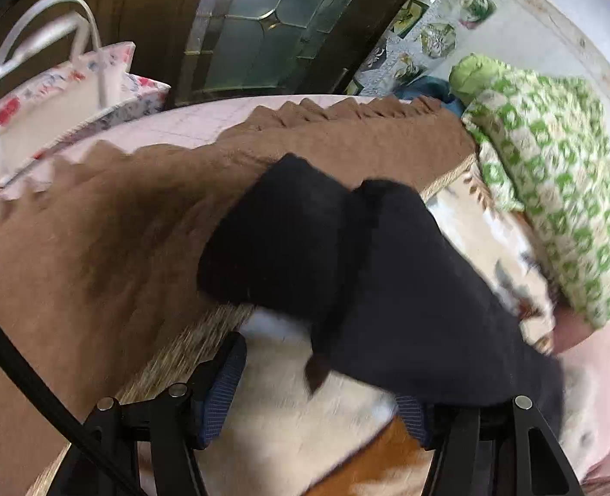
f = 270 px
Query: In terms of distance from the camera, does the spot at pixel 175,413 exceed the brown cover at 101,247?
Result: no
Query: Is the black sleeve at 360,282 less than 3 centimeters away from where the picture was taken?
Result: no
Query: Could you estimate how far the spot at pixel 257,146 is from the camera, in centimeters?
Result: 16.0 centimeters
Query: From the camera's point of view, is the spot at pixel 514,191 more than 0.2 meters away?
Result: yes
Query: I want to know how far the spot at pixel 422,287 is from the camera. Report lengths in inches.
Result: 2.9 inches
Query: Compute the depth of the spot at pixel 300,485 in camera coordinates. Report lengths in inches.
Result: 3.3 inches
